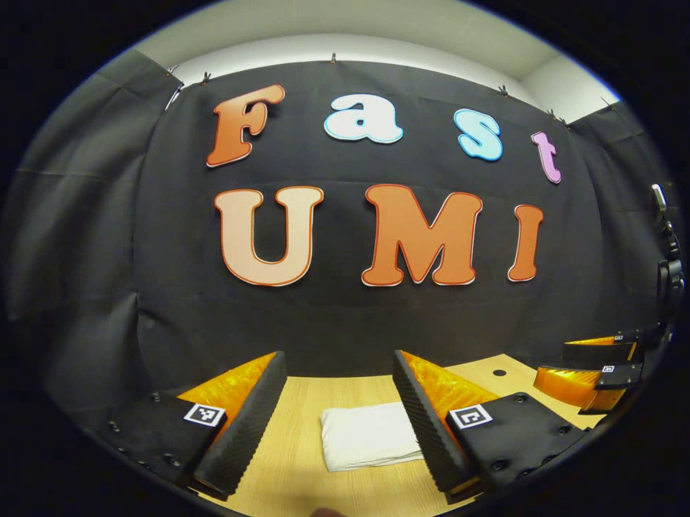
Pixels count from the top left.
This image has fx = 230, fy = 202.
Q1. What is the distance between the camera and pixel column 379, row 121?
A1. Somewhere near 54.5 centimetres.

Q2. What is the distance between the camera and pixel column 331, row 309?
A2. Somewhere near 62.6 centimetres.

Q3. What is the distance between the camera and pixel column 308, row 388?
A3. Somewhere near 56.4 centimetres.

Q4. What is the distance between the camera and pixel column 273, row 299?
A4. Somewhere near 61.3 centimetres.

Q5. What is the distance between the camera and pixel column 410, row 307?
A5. Somewhere near 63.5 centimetres.

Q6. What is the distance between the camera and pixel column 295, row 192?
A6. Somewhere near 56.2 centimetres.

